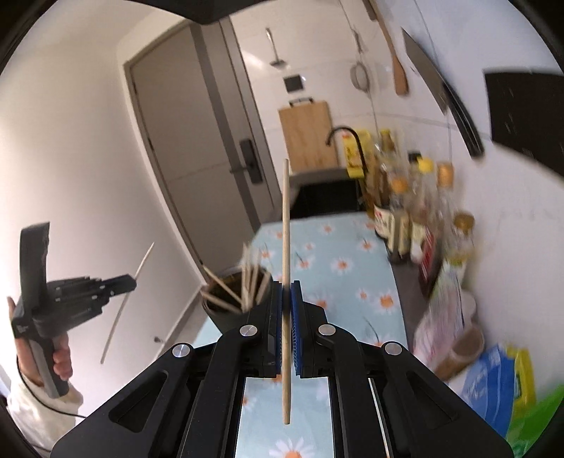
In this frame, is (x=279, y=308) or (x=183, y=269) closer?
(x=279, y=308)

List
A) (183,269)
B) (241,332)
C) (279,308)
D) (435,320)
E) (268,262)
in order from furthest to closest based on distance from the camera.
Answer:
1. (183,269)
2. (268,262)
3. (435,320)
4. (279,308)
5. (241,332)

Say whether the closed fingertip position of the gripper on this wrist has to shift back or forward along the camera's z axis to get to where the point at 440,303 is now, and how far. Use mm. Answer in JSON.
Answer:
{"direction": "forward", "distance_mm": 98}

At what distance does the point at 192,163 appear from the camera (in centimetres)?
132.5

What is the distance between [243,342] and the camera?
0.072 m

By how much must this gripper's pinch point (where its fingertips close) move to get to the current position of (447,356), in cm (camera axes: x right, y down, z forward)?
(20.5, 11.5, 4.8)

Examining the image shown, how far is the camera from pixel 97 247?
992mm

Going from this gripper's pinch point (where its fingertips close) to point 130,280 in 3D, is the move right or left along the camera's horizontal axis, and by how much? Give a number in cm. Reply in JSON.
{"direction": "left", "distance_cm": 19.1}

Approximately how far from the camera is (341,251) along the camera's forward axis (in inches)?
22.32

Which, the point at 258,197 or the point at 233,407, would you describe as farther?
the point at 258,197

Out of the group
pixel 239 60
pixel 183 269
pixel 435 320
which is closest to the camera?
pixel 435 320

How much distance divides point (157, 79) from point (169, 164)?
65.8 cm

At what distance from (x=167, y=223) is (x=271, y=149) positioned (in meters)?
1.059

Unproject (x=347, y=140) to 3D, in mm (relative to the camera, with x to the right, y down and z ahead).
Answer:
(328, -470, 983)

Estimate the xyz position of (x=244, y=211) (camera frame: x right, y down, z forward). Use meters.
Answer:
(-0.250, -0.152, 1.437)

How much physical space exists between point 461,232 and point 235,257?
1594mm

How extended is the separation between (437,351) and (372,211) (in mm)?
515

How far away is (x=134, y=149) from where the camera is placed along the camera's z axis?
1266 mm

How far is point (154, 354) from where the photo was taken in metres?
1.282

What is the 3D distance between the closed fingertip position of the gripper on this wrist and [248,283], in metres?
0.201

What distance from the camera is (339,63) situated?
805mm

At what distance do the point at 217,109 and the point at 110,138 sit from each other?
0.814 m

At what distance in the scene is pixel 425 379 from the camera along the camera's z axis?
0.047m

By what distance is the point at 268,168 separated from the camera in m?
1.224

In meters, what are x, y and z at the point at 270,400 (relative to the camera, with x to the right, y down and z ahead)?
(-0.017, 0.263, 0.271)

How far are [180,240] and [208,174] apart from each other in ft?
2.231

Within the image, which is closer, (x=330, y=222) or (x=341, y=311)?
(x=341, y=311)
